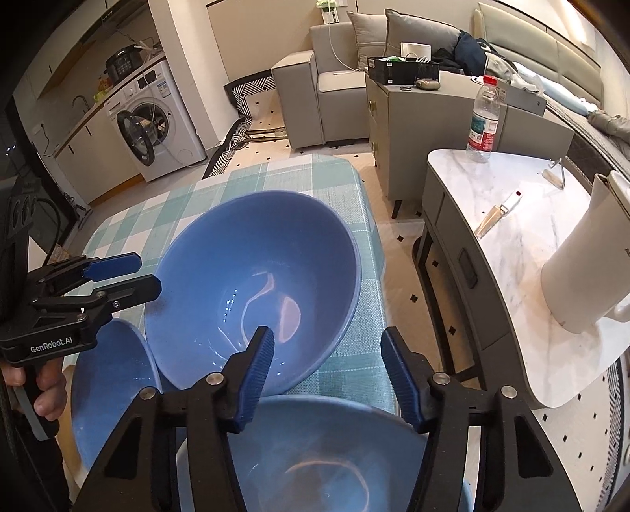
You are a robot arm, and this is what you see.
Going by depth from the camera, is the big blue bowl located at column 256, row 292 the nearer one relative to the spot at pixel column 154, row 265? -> Yes.
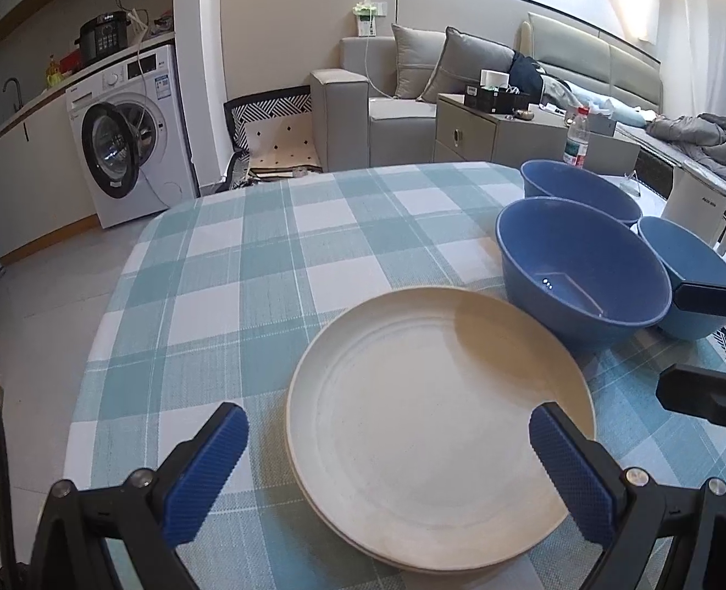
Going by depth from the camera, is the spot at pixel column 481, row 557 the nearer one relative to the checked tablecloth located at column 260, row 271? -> Yes.
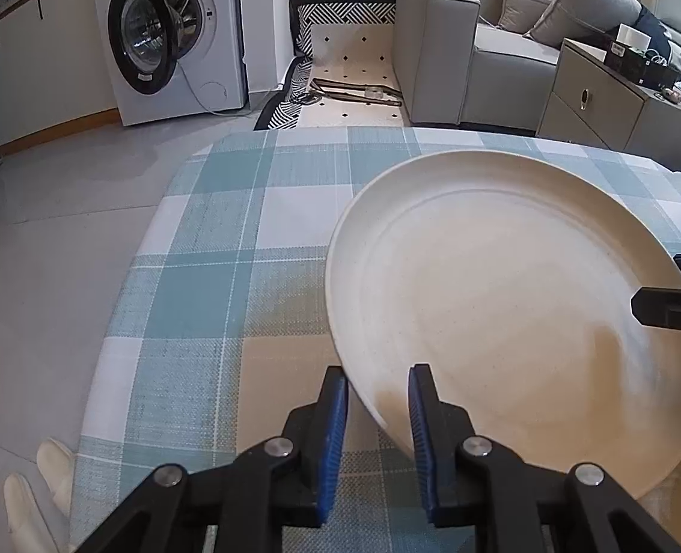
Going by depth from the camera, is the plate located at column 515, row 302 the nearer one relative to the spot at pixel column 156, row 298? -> Yes.
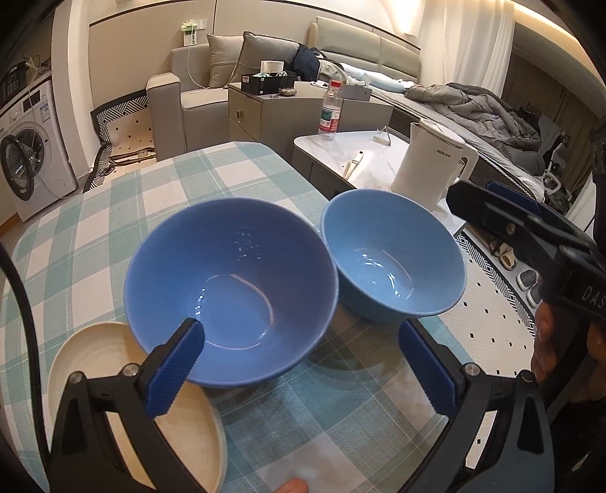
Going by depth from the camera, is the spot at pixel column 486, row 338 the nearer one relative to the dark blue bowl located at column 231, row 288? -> No.
